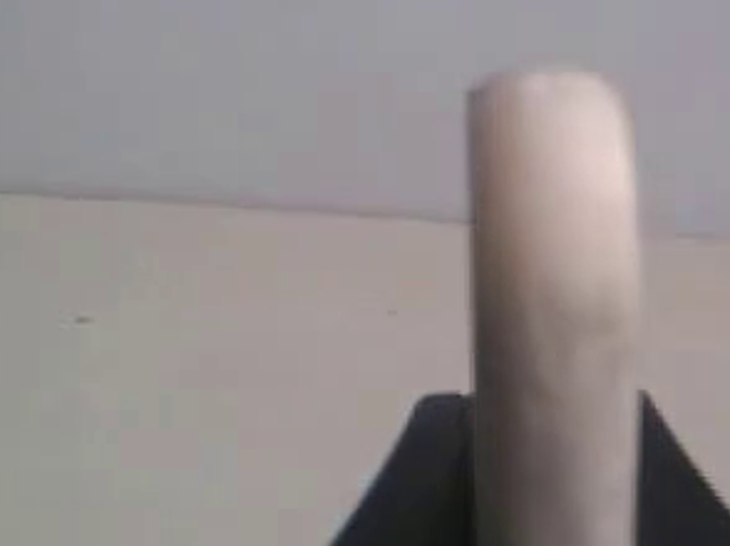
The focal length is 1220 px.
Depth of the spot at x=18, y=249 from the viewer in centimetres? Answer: Roughly 52.4 cm.
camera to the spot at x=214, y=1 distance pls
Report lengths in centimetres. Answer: Estimated at 43.5 cm.
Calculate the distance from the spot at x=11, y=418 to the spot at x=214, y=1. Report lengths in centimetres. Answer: The distance is about 16.6 cm.
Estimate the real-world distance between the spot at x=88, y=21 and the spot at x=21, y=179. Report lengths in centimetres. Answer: Somewhere around 9.8 cm.
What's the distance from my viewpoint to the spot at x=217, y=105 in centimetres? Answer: That's 47.4 cm.
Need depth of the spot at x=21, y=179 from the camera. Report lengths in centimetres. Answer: About 52.4 cm from the camera.
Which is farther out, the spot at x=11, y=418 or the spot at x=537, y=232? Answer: Looks like the spot at x=11, y=418.
